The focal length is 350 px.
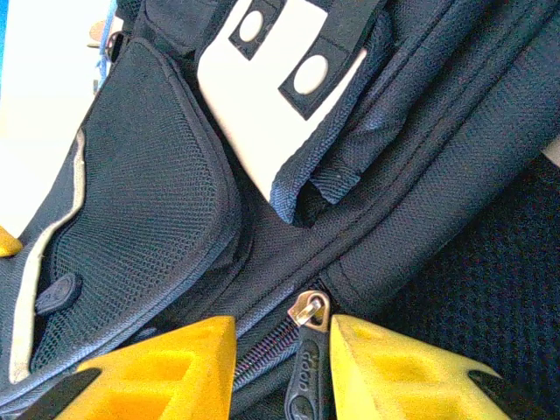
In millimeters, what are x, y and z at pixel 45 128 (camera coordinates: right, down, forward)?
(-426, -150, 622)

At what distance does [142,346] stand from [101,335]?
64 mm

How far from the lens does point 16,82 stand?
1.849ft

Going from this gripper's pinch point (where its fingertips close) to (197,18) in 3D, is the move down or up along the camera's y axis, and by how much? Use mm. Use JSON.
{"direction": "up", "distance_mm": 146}

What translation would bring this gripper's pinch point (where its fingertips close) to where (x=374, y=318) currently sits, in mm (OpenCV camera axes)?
(28, -1, 10)

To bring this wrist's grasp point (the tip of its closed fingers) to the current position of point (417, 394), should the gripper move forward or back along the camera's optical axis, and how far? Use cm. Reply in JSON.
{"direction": "back", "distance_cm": 3.6}

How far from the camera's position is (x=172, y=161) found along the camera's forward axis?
15.2 centimetres

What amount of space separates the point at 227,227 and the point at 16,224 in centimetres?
76.3

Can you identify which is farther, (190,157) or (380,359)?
(190,157)

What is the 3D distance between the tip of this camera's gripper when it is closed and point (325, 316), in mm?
12

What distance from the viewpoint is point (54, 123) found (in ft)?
2.058

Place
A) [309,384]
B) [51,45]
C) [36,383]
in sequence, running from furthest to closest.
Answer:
[51,45], [36,383], [309,384]

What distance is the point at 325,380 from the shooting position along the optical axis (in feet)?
0.276

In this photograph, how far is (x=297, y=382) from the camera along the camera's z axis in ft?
0.276

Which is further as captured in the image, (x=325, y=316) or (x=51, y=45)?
(x=51, y=45)

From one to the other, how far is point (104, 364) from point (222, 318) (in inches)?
1.12

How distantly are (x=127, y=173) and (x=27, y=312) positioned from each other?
7.8cm

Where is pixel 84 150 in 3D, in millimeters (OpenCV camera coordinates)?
(-131, -40, 230)

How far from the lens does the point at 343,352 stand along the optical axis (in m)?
0.075

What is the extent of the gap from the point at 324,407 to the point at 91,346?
0.089 metres

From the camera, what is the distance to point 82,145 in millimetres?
232

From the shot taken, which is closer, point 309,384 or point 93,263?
point 309,384

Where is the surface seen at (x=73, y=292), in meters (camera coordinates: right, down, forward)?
(-0.090, 0.036, 0.149)

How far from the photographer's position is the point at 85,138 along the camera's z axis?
236 mm

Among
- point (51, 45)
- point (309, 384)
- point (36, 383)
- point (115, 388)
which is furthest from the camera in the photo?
point (51, 45)

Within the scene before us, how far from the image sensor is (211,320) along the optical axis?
0.085 metres
